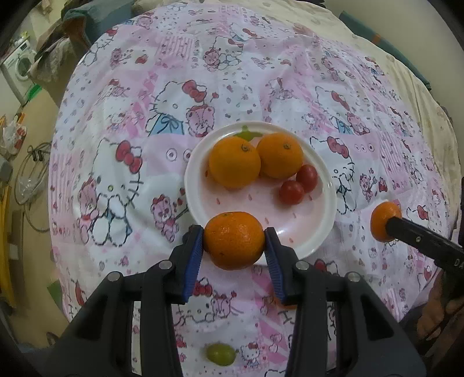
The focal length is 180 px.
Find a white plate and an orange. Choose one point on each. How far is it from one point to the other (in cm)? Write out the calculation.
White plate: pixel (191, 186), depth ≈ 19.4 cm
Orange: pixel (233, 246), depth ≈ 9.9 cm
Offset across the image ≈ 5.8 cm
Depth offset = 19.4 − 9.9 = 9.5 cm
Distance = √(offset across the image² + depth offset²) = √(5.8² + 9.5²) = 11.1 cm
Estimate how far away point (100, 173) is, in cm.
17.7
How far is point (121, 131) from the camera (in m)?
0.202
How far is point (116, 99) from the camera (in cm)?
22.0
